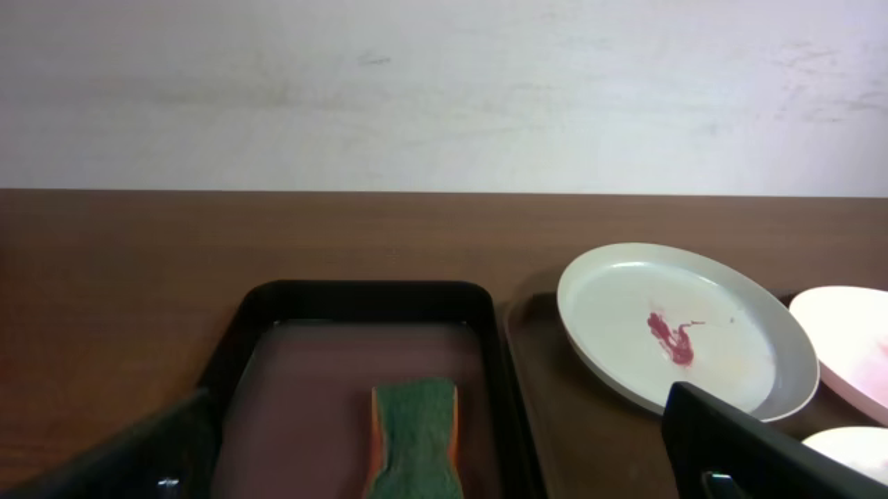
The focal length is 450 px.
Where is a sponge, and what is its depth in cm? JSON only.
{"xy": [414, 406], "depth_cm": 26.8}
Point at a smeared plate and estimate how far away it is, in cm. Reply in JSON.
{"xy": [852, 445], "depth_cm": 27.0}
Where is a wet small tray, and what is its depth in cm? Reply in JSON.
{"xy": [602, 459], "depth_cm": 27.3}
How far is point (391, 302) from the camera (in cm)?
37.2
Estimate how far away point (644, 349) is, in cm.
34.8
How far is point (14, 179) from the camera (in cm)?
58.7
